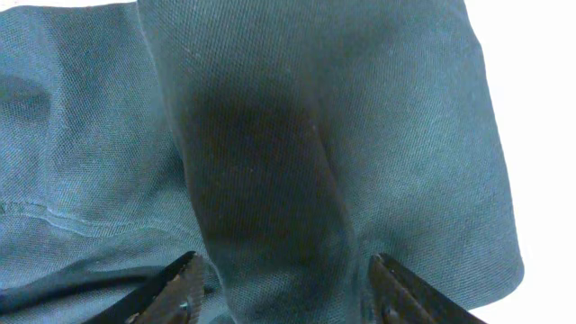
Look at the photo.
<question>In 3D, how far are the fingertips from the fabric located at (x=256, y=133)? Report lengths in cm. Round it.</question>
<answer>4</answer>
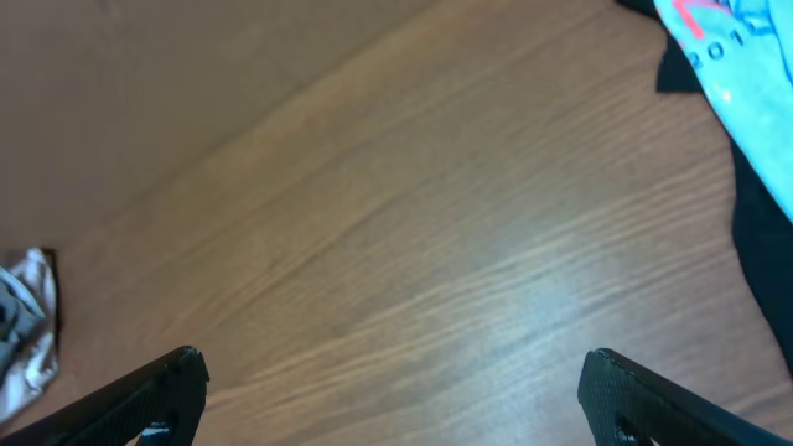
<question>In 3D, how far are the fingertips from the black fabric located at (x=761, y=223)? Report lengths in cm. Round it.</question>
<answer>34</answer>
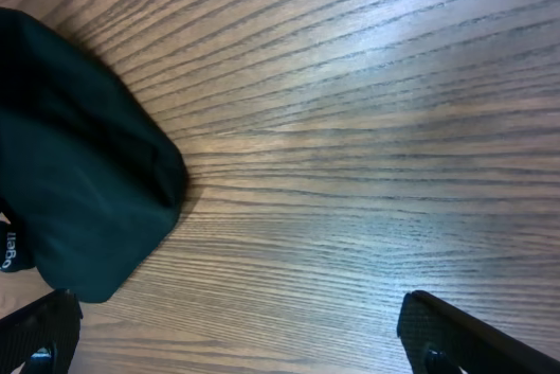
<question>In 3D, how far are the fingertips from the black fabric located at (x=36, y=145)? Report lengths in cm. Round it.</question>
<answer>21</answer>
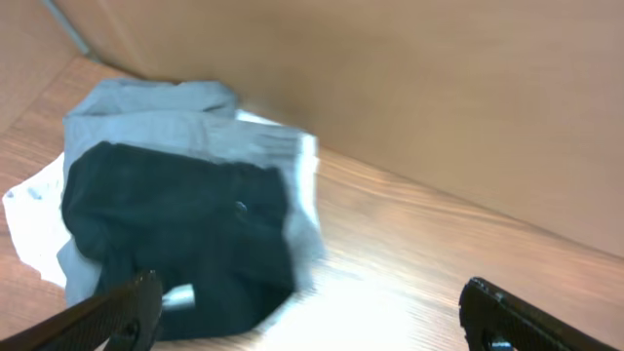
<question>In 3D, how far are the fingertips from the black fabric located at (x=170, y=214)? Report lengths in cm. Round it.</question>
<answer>24</answer>
